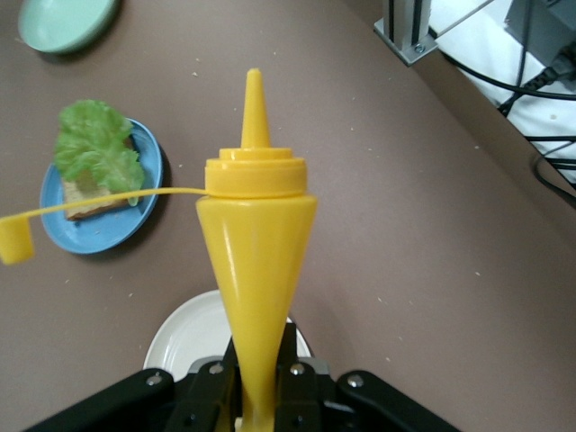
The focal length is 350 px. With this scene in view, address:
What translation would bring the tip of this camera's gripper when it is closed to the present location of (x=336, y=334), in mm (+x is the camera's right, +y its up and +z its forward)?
(59, -63, 203)

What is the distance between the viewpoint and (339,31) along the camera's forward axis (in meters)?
0.48

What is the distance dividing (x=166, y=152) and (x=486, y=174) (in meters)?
0.42

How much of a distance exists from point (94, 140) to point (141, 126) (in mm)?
65

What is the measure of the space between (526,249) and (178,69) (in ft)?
1.76

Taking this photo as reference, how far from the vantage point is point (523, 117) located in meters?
0.38

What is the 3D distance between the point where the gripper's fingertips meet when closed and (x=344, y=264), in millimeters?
234

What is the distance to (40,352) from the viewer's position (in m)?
0.47

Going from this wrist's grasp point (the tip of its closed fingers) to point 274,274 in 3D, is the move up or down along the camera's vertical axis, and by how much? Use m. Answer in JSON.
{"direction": "up", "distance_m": 0.041}

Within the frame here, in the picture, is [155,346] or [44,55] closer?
[155,346]

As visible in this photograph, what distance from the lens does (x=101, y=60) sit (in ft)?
2.02

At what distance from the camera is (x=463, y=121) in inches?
15.54

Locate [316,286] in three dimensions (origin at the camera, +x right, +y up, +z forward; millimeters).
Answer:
(29, -77, 388)

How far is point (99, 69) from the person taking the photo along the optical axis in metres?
0.61

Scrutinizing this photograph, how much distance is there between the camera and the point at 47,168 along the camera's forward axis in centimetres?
57.5

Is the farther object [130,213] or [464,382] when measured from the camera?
[130,213]

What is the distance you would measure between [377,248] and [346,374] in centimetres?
27.9

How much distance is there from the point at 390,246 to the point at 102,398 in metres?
0.32

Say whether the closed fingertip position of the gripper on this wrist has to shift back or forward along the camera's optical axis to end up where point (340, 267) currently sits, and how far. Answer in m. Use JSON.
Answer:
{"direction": "forward", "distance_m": 0.222}

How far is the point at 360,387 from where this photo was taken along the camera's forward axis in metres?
0.10

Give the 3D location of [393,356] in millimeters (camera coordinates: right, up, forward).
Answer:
(103, -139, 344)

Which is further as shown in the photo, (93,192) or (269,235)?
(93,192)

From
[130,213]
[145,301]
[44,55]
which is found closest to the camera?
[145,301]

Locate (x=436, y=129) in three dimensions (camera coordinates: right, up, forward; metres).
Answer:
(0.169, 0.102, 0.401)

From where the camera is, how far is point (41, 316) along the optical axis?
0.49 metres

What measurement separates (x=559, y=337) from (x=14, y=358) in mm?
652

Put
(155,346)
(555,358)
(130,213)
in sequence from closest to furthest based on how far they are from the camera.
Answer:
1. (555,358)
2. (155,346)
3. (130,213)
